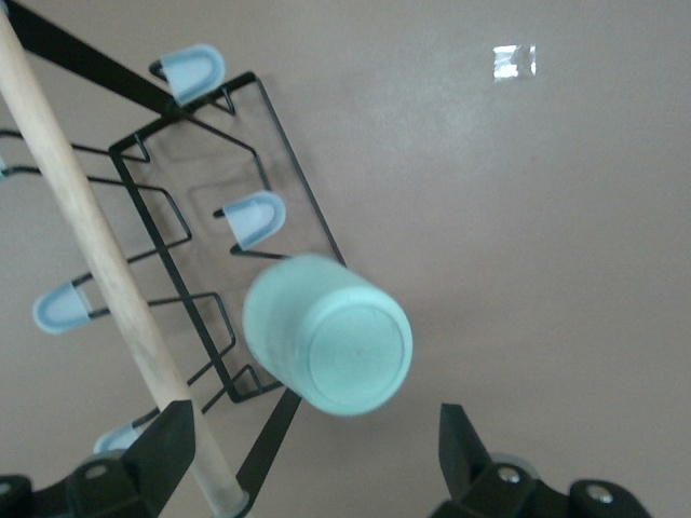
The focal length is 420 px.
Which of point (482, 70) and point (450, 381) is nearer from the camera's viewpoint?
point (482, 70)

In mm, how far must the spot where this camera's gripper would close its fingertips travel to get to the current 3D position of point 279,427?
81

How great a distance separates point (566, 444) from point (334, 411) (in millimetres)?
249

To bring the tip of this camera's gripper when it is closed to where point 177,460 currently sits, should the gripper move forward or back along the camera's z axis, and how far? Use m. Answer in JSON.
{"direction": "back", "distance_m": 0.029}

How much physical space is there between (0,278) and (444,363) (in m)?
0.381

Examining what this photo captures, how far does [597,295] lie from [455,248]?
11.4 centimetres

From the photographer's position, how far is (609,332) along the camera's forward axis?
1.047ft

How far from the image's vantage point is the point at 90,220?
15.5 cm

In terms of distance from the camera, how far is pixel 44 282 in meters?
0.352

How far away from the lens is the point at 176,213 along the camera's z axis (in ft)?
1.098

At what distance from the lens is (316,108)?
0.319m

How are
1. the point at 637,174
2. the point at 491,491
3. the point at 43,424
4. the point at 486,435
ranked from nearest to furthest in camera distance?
the point at 491,491 → the point at 637,174 → the point at 486,435 → the point at 43,424

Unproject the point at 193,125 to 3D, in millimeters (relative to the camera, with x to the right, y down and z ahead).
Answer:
(-122, -107, 328)

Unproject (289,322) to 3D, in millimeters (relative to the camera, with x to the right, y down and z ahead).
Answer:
(-27, 29, 197)

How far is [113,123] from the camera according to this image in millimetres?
332

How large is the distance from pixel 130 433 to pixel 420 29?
12.48 inches

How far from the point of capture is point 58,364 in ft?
1.179

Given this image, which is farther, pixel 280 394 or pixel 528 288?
pixel 280 394

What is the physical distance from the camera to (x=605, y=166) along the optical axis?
1.006 ft

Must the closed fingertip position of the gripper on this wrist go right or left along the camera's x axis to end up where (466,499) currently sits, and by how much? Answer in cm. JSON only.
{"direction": "right", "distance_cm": 3.8}

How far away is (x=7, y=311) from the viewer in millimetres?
357

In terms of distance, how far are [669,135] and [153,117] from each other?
0.389 meters

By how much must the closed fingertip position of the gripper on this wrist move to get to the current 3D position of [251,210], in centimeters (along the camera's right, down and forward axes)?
(-3.1, -8.1, 1.8)

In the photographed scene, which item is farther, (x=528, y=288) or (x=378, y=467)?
(x=378, y=467)

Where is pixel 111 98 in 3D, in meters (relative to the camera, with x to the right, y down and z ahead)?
(-0.189, -0.129, 0.330)

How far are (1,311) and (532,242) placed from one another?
446 millimetres

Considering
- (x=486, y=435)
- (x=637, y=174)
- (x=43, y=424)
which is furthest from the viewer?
(x=43, y=424)
